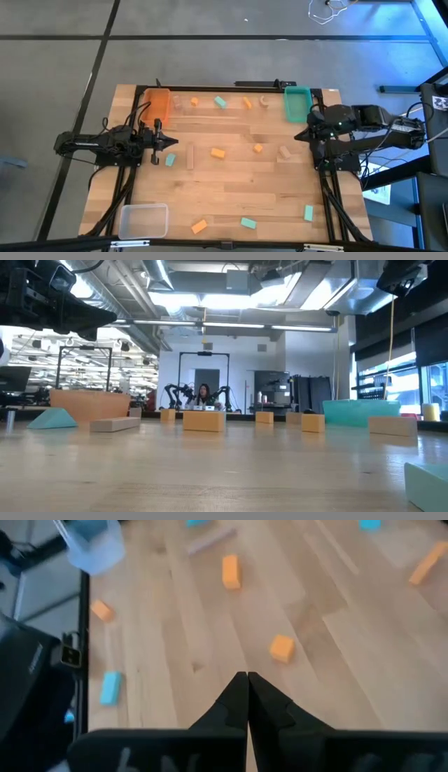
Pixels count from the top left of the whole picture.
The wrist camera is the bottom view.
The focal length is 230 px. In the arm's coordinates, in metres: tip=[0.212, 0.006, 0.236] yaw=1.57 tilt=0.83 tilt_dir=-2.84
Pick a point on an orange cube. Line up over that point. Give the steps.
Orange cube: at (281, 649)
Where the gripper would land: (284, 725)
Error right in the picture ≈ 0.009 m
Error up in the picture ≈ 0.108 m
Picture right, in the arm's axes = (cos(yaw), sin(yaw)) = (cos(1.57), sin(1.57)) = (0.001, 1.000)
Picture up, in the arm's axes = (-sin(yaw), cos(yaw)) = (-1.000, 0.001)
Move = error right * picture right + error up * picture up = 0.009 * (0.001, 1.000) + 0.108 * (-1.000, 0.001) = (-0.108, 0.009) m
Goal = tip + move = (0.212, 0.006) + (-0.108, 0.009) = (0.104, 0.015) m
Distance to move = sqrt((-0.108)^2 + 0.009^2) = 0.108 m
Lined up already (within 0.02 m)? 0.108 >= 0.02, so no
